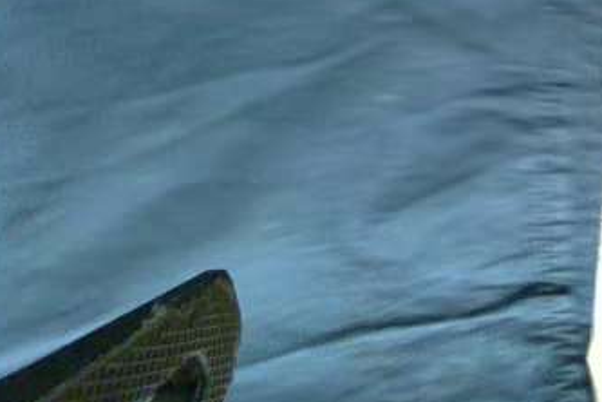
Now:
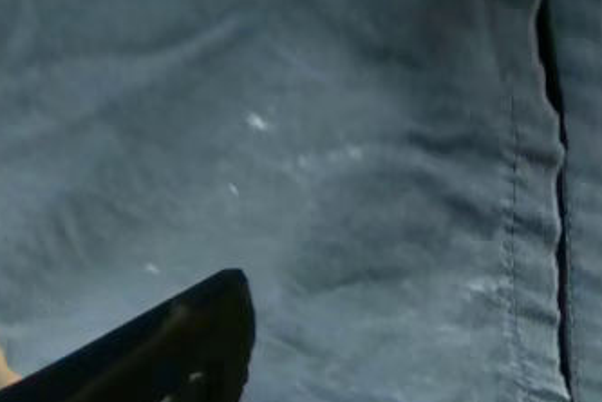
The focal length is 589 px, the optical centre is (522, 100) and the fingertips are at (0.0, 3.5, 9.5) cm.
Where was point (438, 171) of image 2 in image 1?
[501, 106]
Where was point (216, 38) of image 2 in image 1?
[358, 49]
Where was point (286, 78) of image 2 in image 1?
[408, 68]
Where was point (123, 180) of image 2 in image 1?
[255, 157]
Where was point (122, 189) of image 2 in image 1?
[254, 164]
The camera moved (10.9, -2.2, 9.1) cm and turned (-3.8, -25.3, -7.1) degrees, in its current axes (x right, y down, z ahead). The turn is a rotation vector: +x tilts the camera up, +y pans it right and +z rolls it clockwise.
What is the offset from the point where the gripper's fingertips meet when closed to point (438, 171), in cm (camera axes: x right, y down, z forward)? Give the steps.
Match in image 1: (501, 106)
Lens distortion: small
Corrected for the turn = (501, 106) rotated by (3.8, 25.3, 7.1) degrees = (777, 80)
Parallax in x = 777 − 438 = 339 px
Pixels from centre = 777 − 522 = 255 px
Depth = (focal length × move right − pixels from centre × move ahead) ÷ parallax = (589 × 10.9 − 255 × 9.1) ÷ 339 = (6420.1 − 2320.5) ÷ 339 = 4099.6 ÷ 339 = 12.1 cm
Right of the camera = (x − centre x) × depth ÷ focal length = (438 − 522) × 12.1 ÷ 589 = -1.7 cm
Down from the camera = (y − centre y) × depth ÷ focal length = (171 − 100) × 12.1 ÷ 589 = 1.5 cm
From the fingertips = (right, down, depth) − fingertips = (-1.7, 1.5, 12.1) − (0.0, 3.5, 9.5) = (-1.7, -2.0, 2.6) cm
Is that point where the fingertips would close? no
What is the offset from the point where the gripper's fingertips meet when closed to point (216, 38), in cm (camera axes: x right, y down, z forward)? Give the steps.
Match in image 1: (358, 49)
Lens distortion: small
Corrected for the turn = (358, 49) rotated by (3.8, 25.3, 7.1) degrees = (632, 7)
Parallax in x = 632 − 216 = 416 px
Pixels from centre = 632 − 522 = 110 px
Depth = (focal length × move right − pixels from centre × move ahead) ÷ parallax = (589 × 10.9 − 110 × 9.1) ÷ 416 = (6420.1 − 1001) ÷ 416 = 5419.1 ÷ 416 = 13.0 cm
Right of the camera = (x − centre x) × depth ÷ focal length = (216 − 522) × 13.0 ÷ 589 = -6.8 cm
Down from the camera = (y − centre y) × depth ÷ focal length = (38 − 100) × 13.0 ÷ 589 = -1.4 cm
From the fingertips = (right, down, depth) − fingertips = (-6.8, -1.4, 13.0) − (0.0, 3.5, 9.5) = (-6.8, -4.9, 3.5) cm
Is that point where the fingertips would close? no
